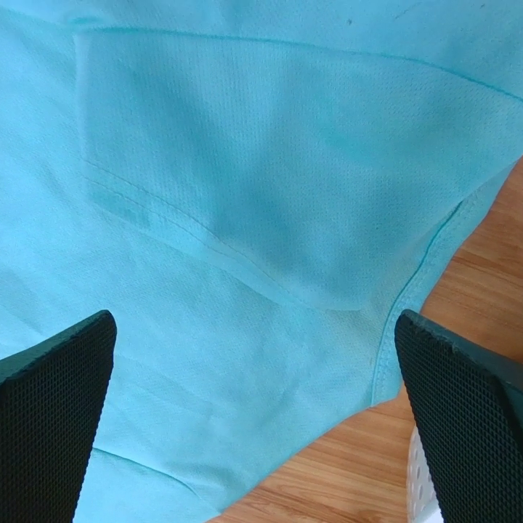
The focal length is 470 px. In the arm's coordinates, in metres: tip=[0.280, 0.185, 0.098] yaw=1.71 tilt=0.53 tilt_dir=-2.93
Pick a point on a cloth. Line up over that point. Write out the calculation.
Cloth: pixel (212, 168)
Spot straight below the gripper: (266, 235)
Offset right in the picture ~ -0.026 m
Offset up in the picture ~ 0.033 m
Picture right, in the arm's axes = (cos(yaw), sin(yaw)) = (cos(1.71), sin(1.71)) = (-0.139, 0.990)
Picture up, in the arm's axes = (-sin(yaw), cos(yaw)) = (-0.990, -0.139)
Move = offset right * picture right + offset up * picture up = -0.026 * (-0.139, 0.990) + 0.033 * (-0.990, -0.139) = (-0.029, -0.030) m
Target = tip + move = (0.280, 0.185) + (-0.029, -0.030) = (0.251, 0.155) m
Distance to move = sqrt((-0.029)**2 + (-0.030)**2) = 0.042 m
Lined up before moving (within 0.02 m)? 0.042 >= 0.02, so no
